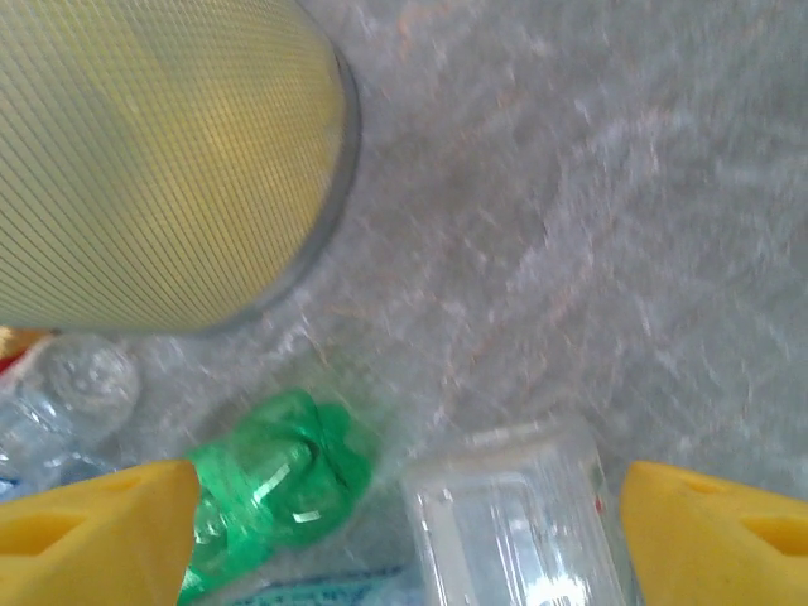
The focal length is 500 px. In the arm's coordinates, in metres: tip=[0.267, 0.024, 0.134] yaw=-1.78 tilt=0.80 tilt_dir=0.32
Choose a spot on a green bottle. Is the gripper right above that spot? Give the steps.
Green bottle: at (284, 479)
Where the gripper would land: (503, 457)
Gap right in the picture ≈ -0.087 m
Gap up in the picture ≈ -0.011 m
Picture right, in the arm's axes = (cos(yaw), sin(yaw)) = (cos(-1.78), sin(-1.78)) = (-0.208, -0.978)
Picture up, in the arm's axes = (-sin(yaw), cos(yaw)) = (0.978, -0.208)
Move = gap right · picture right + gap up · picture up = -0.087 · (-0.208, -0.978) + (-0.011) · (0.978, -0.208) = (0.007, 0.087) m
New position = tip + move = (0.267, 0.024) + (0.007, 0.087) = (0.274, 0.111) m
Length of the move = √(0.007² + 0.087²) = 0.087 m
Lined up (within 0.02 m)? 0.087 ≥ 0.02, so no
